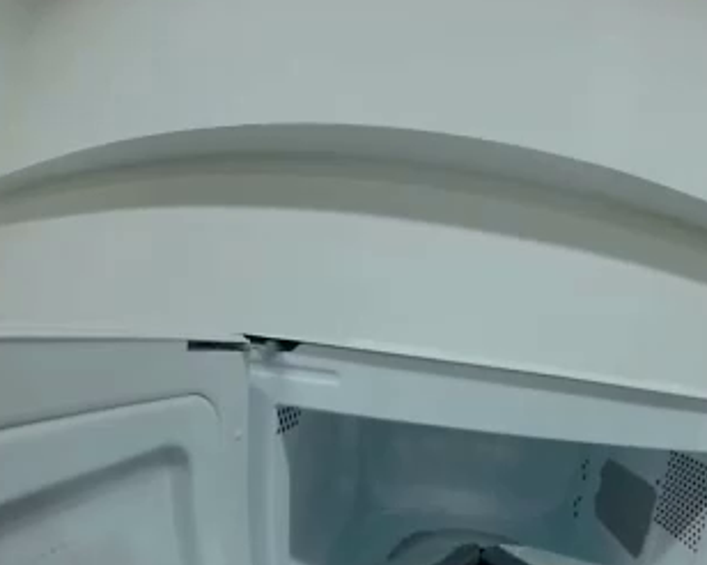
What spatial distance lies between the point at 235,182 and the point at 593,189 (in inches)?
36.95

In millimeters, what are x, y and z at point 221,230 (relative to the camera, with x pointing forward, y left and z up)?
(1018, 361, 147)

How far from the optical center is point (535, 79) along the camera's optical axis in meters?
0.721

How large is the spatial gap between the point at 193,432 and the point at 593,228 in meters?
0.933

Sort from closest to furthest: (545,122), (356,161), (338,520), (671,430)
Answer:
(671,430) < (338,520) < (545,122) < (356,161)

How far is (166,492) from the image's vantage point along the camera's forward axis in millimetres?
120

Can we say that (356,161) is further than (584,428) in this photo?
Yes

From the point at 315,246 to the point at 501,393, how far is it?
82.0 centimetres

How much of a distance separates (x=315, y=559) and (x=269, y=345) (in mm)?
213

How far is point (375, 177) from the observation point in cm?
92.9

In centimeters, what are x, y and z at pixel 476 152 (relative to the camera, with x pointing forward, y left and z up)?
(78.1, -26.2, 31.1)

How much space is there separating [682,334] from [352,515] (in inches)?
36.52

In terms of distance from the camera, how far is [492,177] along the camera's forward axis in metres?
0.850

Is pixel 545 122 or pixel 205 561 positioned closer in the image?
pixel 205 561

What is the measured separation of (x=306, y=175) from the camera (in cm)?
98.0

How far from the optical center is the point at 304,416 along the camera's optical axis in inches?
8.68

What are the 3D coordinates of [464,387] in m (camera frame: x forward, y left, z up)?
(0.150, -0.050, -0.047)

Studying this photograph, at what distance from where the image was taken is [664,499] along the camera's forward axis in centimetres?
15.5

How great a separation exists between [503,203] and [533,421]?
2.610 feet

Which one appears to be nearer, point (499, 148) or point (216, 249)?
point (499, 148)

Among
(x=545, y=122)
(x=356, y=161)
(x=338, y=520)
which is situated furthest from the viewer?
(x=356, y=161)

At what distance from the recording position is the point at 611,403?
0.130 m

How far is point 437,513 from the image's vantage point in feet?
1.164
